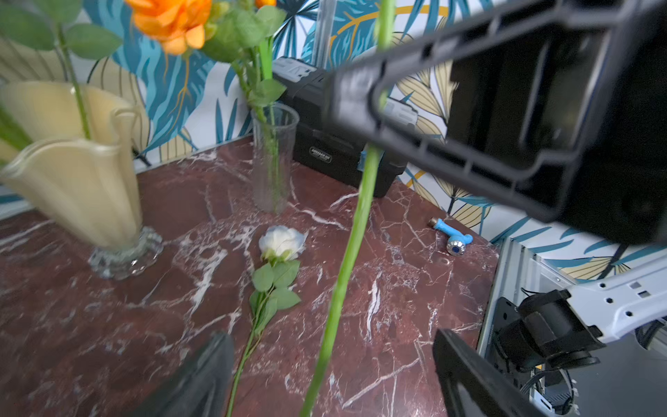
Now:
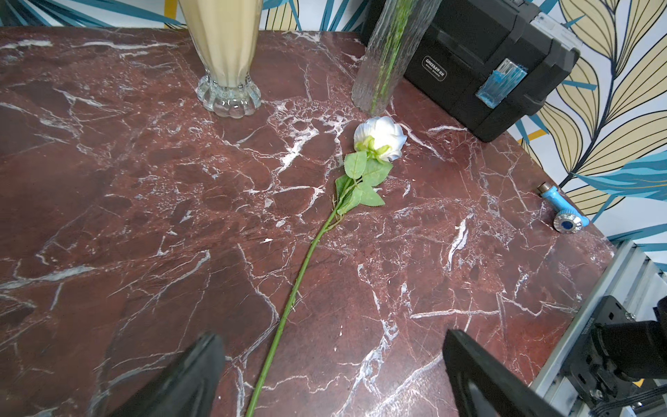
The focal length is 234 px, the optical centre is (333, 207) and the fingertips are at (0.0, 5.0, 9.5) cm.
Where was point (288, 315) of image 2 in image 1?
out of view
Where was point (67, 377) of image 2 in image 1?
out of view
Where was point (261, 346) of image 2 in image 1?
out of view
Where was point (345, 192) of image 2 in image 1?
[260, 307]
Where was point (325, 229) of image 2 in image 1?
[246, 355]
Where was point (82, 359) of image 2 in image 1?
out of view
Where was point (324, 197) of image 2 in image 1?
[242, 319]
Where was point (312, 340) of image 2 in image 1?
out of view
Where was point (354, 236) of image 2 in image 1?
[276, 348]
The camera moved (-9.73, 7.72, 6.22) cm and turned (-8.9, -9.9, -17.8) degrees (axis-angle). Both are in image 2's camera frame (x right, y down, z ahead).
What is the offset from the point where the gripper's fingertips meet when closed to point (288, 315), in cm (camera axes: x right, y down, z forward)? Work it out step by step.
Match in image 1: out of view, so can't triangulate
Estimated depth ≈ 25.4 cm
Right of the camera ≈ -4.8 cm
Down from the camera ≈ 11.0 cm
From the fingertips = (right, down, depth) - fingertips = (-4.8, 11.0, 25.4) - (0.0, 5.0, 9.5) = (-4.8, 6.0, 15.9) cm
Between the fingers? no
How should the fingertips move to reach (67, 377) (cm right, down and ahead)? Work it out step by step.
Match in image 1: out of view, so can't triangulate
Estimated depth ≈ 18.7 cm
Right of the camera ≈ -21.4 cm
Down from the camera ≈ 12.8 cm
From the fingertips = (right, down, depth) - fingertips = (-21.4, 12.8, 18.7) - (0.0, 5.0, 9.5) = (-21.4, 7.8, 9.2) cm
Between the fingers? no
